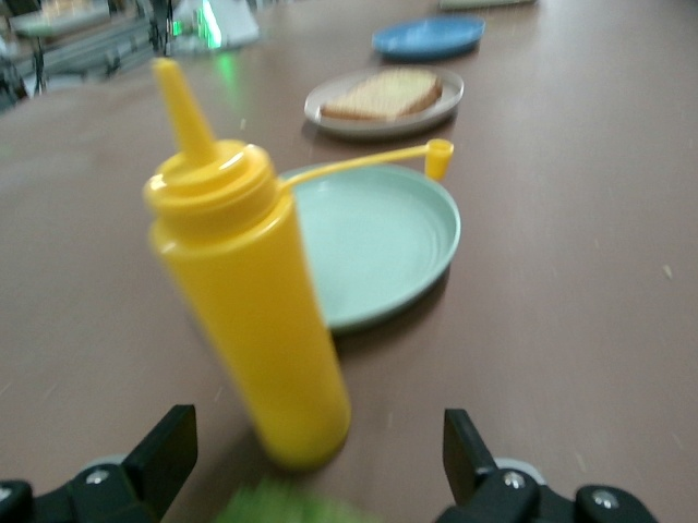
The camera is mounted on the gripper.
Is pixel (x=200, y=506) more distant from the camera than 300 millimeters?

no

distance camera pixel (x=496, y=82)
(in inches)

23.0 inches

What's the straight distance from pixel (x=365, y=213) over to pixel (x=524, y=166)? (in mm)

165 millimeters

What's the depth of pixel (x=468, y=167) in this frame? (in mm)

413 millimeters

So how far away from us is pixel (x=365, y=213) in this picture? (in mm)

360 millimeters

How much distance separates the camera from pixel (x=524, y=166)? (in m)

0.401 meters

